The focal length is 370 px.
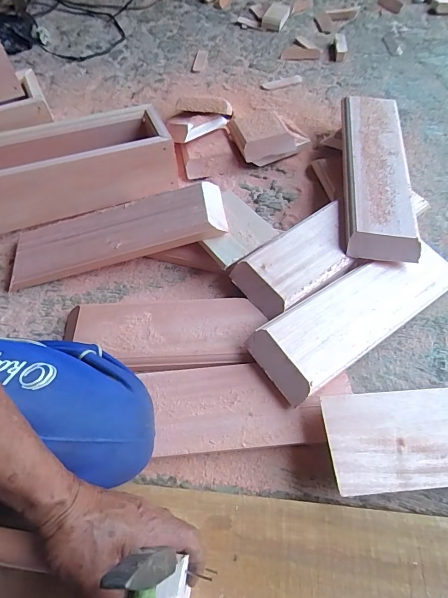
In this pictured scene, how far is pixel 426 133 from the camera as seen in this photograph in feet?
2.718

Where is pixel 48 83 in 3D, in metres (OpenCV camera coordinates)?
(-0.484, -0.592, 1.010)

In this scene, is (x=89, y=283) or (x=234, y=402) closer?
(x=234, y=402)

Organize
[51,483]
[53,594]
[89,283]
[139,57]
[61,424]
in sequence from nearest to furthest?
[51,483] < [61,424] < [53,594] < [89,283] < [139,57]

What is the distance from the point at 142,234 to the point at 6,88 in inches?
18.09

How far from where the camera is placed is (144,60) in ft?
3.416

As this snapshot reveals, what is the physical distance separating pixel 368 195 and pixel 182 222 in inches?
12.29

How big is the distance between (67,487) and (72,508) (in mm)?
17

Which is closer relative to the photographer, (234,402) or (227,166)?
(234,402)

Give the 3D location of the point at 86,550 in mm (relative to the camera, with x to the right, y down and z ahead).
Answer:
(-108, 197, 288)

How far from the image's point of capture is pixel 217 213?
0.609 metres

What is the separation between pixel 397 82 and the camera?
948mm

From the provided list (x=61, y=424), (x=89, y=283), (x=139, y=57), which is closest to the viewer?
(x=61, y=424)

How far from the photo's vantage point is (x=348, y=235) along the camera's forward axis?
0.579 metres

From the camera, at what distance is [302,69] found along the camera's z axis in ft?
3.275

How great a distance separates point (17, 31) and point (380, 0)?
115.4cm

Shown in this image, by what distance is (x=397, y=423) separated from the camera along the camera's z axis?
44.7 centimetres

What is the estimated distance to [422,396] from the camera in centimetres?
46.7

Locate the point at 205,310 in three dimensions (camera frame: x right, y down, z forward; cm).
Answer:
(-2.9, 1.8, 56.7)

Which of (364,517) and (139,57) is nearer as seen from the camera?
(364,517)

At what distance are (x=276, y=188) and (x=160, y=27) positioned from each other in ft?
2.594

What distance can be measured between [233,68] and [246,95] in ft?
0.448

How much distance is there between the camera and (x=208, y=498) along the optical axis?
0.427m
